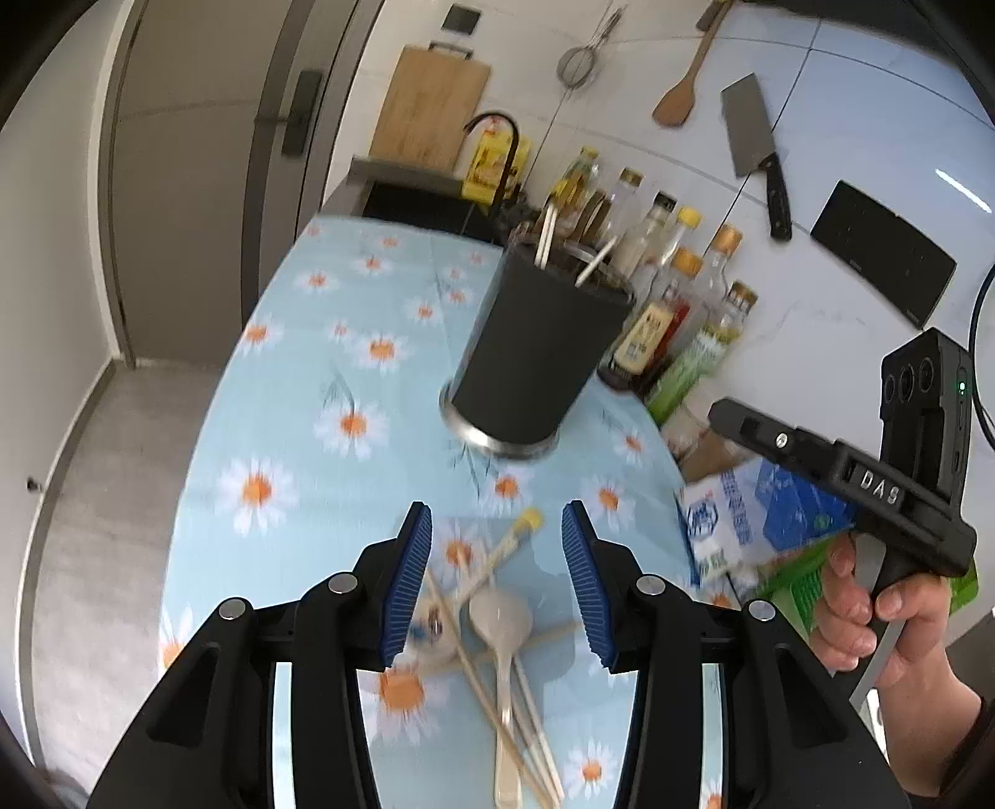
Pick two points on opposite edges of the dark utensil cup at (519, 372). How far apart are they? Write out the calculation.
Actual size ≈ 19.8 cm
Endpoints: (480, 448), (584, 248)
Apparent size = √((584 − 480)² + (448 − 248)²) = 225 px
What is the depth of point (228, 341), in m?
1.22
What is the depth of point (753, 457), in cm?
33.4
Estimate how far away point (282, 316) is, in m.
0.36
